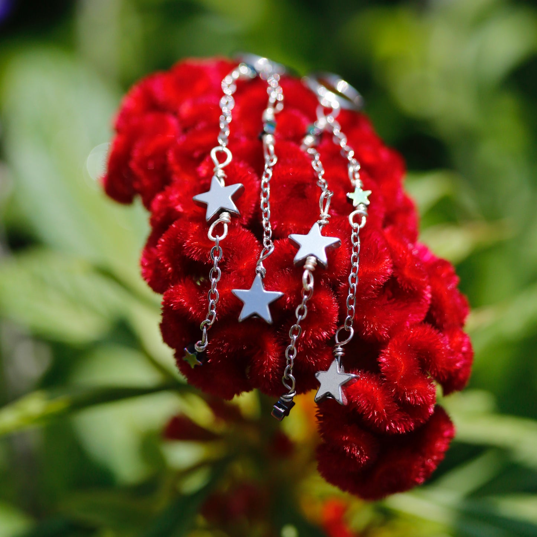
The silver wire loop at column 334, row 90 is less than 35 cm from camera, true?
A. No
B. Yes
B
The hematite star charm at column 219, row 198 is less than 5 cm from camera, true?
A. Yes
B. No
B
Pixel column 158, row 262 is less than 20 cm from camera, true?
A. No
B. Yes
B
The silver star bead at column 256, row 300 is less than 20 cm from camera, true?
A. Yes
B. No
A
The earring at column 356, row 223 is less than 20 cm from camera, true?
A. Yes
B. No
A
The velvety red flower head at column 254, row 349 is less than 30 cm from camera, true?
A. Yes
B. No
A
